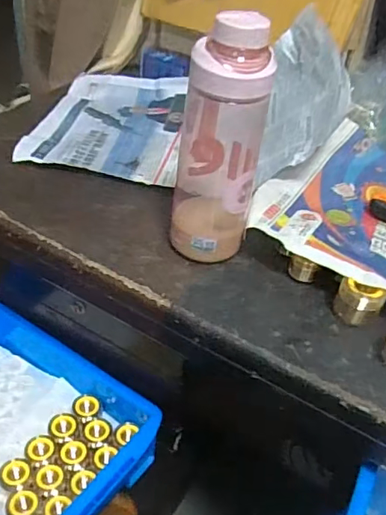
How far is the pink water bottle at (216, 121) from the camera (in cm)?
45.6
